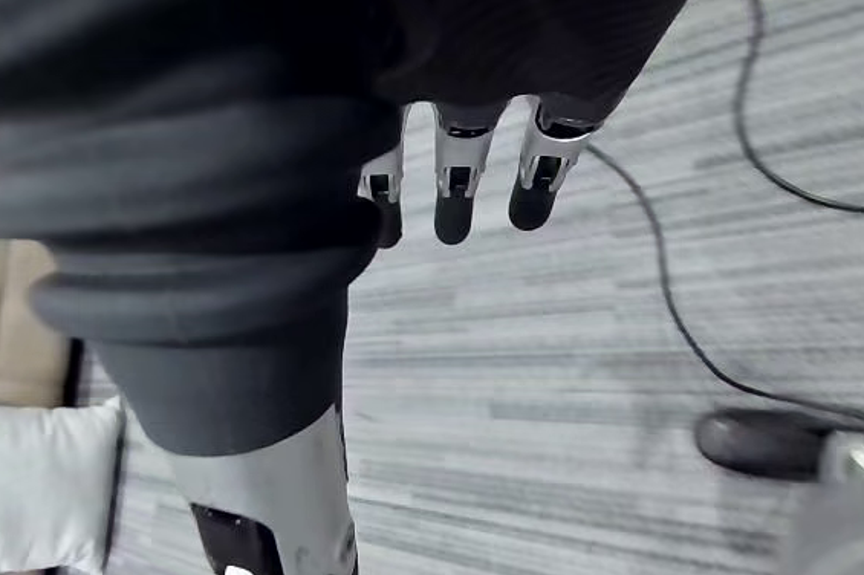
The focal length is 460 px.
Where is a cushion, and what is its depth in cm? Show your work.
Location: (14, 484)
Edge pixels: (12, 570), (17, 408)
Size in pixels = √((17 − 12)² + (570 − 408)²) = 162 px
Physical size ≈ 36.4 cm
Distance = focal length × physical size ÷ size in pixels = 460 × 36.4 ÷ 162 = 103.4 cm
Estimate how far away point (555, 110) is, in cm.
11.1
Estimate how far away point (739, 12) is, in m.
0.577
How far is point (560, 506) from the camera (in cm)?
57.8
